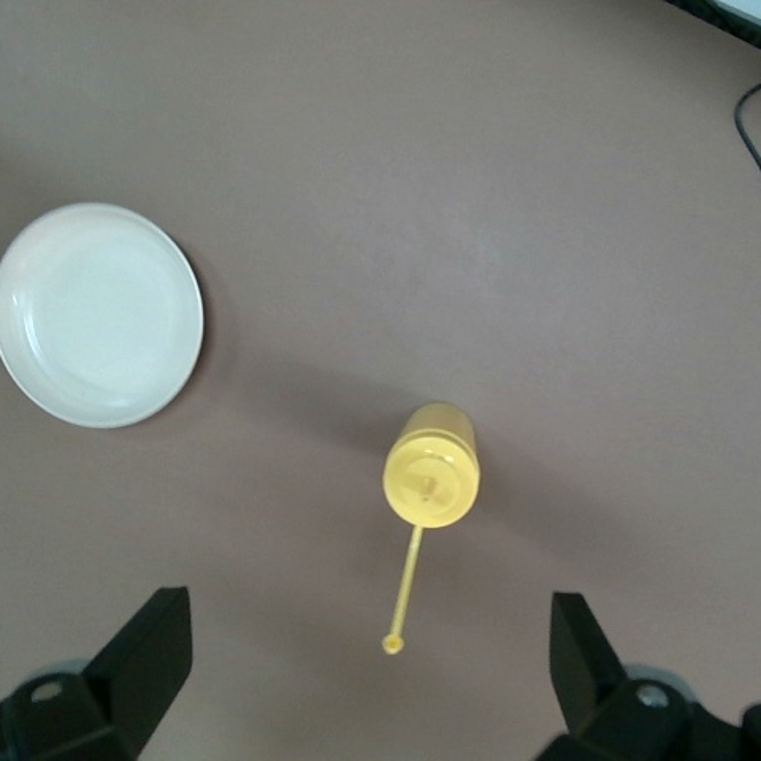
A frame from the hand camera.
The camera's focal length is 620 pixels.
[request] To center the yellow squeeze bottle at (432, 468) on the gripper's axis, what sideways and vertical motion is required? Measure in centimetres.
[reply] Go 2.3cm right and 2.1cm down.
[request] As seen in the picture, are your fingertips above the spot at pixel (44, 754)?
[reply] Yes.
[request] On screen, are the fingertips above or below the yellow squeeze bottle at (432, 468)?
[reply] The fingertips appear below the yellow squeeze bottle at (432, 468) in the image.
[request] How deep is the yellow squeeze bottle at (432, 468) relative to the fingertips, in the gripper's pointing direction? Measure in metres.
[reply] 0.226m forward.
